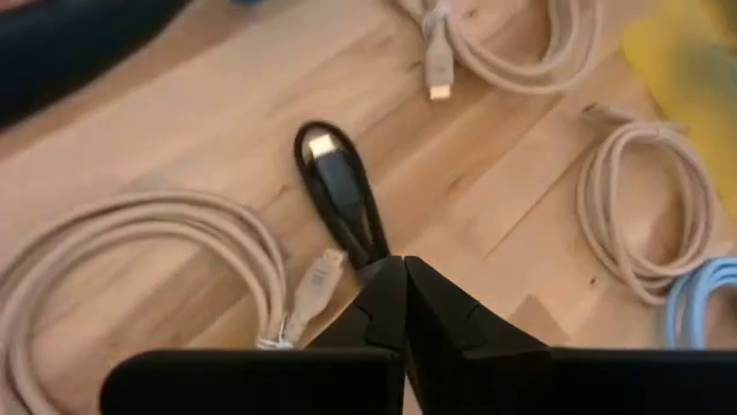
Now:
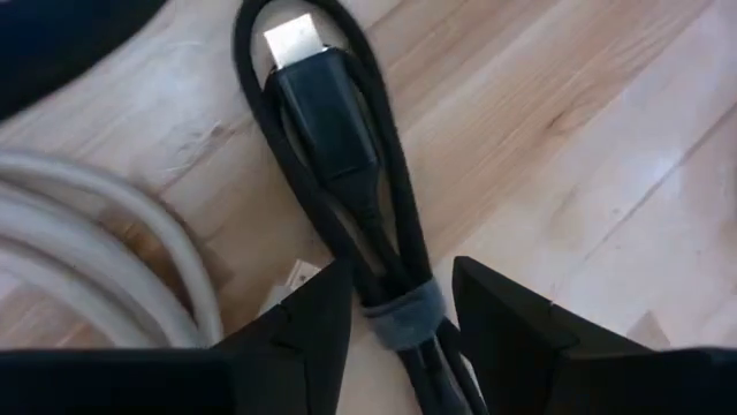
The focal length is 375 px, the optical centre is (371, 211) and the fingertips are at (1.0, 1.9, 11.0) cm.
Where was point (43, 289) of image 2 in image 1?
[212, 249]
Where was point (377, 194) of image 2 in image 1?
[361, 216]
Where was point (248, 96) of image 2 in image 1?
[300, 171]
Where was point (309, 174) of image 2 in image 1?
[328, 206]
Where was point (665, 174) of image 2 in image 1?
[524, 213]
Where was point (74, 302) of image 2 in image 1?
[227, 256]
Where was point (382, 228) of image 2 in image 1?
[364, 232]
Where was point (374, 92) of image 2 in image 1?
[358, 168]
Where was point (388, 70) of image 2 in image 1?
[364, 159]
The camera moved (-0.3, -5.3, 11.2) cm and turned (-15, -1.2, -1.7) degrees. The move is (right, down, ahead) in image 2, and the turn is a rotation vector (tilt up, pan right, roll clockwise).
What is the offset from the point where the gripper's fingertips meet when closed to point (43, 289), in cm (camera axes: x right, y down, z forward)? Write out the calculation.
In image 1: (212, 249)
Lens distortion: small
Without the rotation = (212, 249) rotated by (15, 1.2, 1.7) degrees = (220, 146)
Shift in x = 220 - 43 = 177 px
Pixels from centre = 220 - 371 = -151 px
Depth = (focal length * move right - pixels from centre * move ahead) / shift = (375 * (-0.3) - (-151) * 11.2) / 177 = (-112.5 - (-1691.2)) / 177 = 1578.7 / 177 = 8.9 cm
Right of the camera = (x - centre x) * depth / focal length = (43 - 371) * 8.9 / 375 = -7.8 cm
Down from the camera = (y - centre y) * depth / focal length = (289 - 211) * 8.9 / 375 = 1.9 cm
Offset = (right, down, depth) - fingertips = (-7.8, 1.9, 8.9) - (1.0, 1.9, 11.0) = (-8.8, 0.0, -2.1) cm
Would the fingertips close on that exact spot? no
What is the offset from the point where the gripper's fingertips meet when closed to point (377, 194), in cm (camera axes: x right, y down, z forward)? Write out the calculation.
In image 1: (361, 216)
Lens distortion: small
Without the rotation = (361, 216) rotated by (15, 1.2, 1.7) degrees = (370, 116)
Shift in y = 116 - 194 = -78 px
Pixels from centre = 116 - 211 = -95 px
Depth = (focal length * move down - pixels from centre * move ahead) / shift = (375 * (-5.3) - (-95) * 11.2) / (-78) = (-1987.5 - (-1064)) / (-78) = -923.5 / (-78) = 11.8 cm
Right of the camera = (x - centre x) * depth / focal length = (377 - 371) * 11.8 / 375 = 0.2 cm
Down from the camera = (y - centre y) * depth / focal length = (194 - 211) * 11.8 / 375 = -0.5 cm
Offset = (right, down, depth) - fingertips = (0.2, -0.5, 11.8) - (1.0, 1.9, 11.0) = (-0.8, -2.4, 0.8) cm
Would the fingertips close on that exact spot? no
